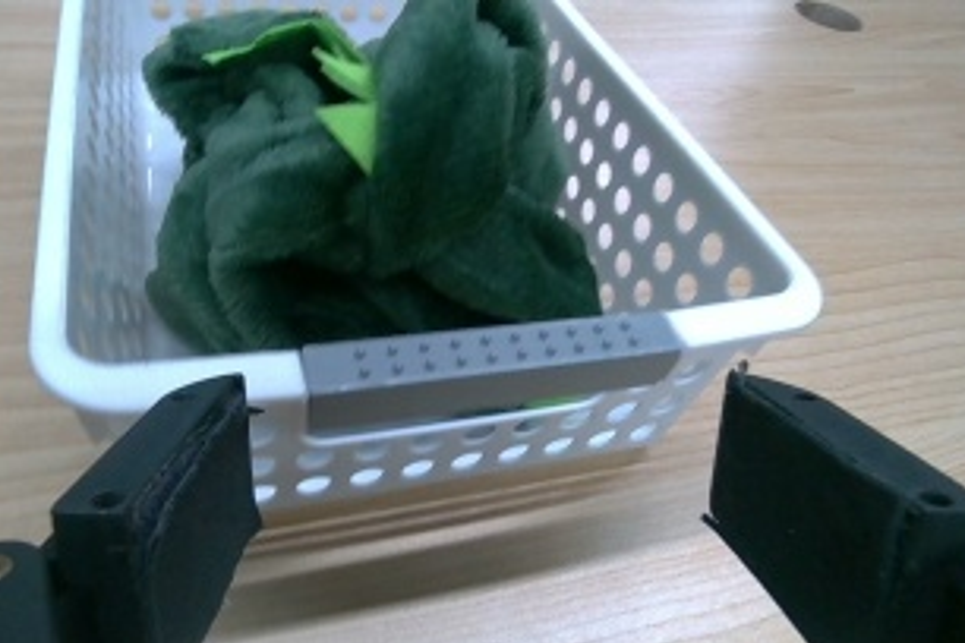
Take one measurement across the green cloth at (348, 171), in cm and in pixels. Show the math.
Actual size ≈ 10.9 cm
Opposite edges: (173, 190), (555, 149)
Size in the image = √((555 − 173)² + (190 − 149)²) = 384 px
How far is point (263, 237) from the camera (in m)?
0.148
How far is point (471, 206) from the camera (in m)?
0.155
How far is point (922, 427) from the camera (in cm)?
24.2
